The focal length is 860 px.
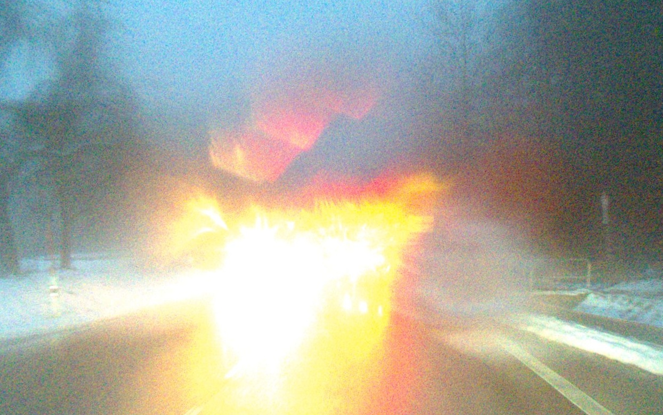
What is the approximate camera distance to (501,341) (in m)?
14.2

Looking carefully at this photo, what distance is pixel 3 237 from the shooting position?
87.4 feet

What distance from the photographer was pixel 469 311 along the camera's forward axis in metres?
19.5

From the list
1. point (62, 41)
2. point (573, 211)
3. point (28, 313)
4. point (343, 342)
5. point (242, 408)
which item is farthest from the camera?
point (573, 211)

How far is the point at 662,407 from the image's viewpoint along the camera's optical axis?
8339 mm

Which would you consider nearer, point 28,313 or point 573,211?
point 28,313

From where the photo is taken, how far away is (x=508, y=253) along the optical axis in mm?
35179

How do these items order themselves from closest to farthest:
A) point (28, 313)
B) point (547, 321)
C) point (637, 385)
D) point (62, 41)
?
point (637, 385) < point (547, 321) < point (28, 313) < point (62, 41)

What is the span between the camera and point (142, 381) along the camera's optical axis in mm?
10108

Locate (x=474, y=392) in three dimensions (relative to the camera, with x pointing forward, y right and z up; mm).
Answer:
(9273, 1559, -1931)

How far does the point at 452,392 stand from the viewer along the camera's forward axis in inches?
363

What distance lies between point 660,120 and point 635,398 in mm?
18995

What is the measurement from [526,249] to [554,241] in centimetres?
123

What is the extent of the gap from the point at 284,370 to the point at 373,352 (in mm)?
2061

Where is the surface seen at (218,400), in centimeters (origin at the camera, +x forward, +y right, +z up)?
(878, -115, -188)

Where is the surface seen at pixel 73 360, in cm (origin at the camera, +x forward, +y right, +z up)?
(1256, -372, -210)

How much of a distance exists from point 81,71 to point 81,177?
1019 cm

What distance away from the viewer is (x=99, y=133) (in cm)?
2917

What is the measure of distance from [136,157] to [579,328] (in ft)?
78.5

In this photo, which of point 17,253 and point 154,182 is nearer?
point 17,253

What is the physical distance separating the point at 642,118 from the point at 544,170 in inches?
530

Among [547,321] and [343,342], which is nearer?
[343,342]

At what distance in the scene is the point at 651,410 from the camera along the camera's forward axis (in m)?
8.16
